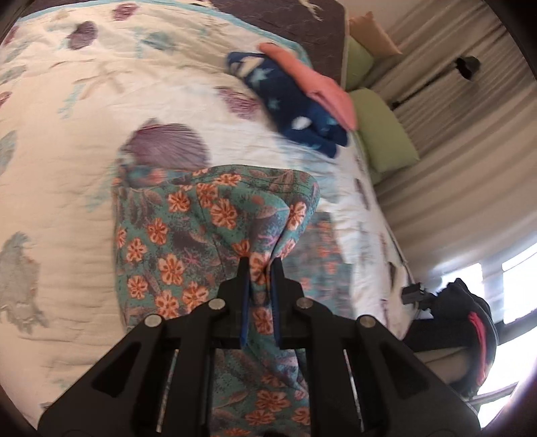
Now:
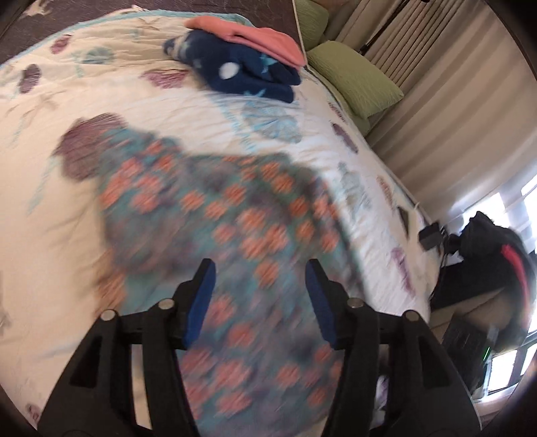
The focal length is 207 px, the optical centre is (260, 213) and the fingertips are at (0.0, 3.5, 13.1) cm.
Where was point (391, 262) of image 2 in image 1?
[379, 308]
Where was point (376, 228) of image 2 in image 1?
[374, 280]
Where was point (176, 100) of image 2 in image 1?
[250, 134]
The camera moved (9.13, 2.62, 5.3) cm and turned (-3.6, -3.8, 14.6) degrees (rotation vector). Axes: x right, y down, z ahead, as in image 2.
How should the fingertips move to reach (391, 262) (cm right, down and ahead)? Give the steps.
Match in image 1: (379, 308)
Lens distortion: too large to triangulate
Depth by eye ≈ 25.7 cm
Right of the camera ≈ 19.6 cm
Down from the camera ≈ 7.3 cm
Offset = (right, down, depth) - fingertips = (19.6, 7.3, 25.7) - (0.0, 3.5, 13.1) = (19.6, 3.8, 12.6) cm
Between the fingers? no
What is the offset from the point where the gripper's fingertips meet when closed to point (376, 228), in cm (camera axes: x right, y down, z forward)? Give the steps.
Match in image 1: (374, 280)
Lens distortion: too large to triangulate
Depth by eye ≈ 27.5 cm
Right of the camera ≈ 17.4 cm
Down from the camera ≈ 2.2 cm
Offset = (right, down, depth) - fingertips = (17.4, 2.2, 27.5) - (0.0, 3.5, 13.1) = (17.4, -1.3, 14.4) cm
Between the fingers? no
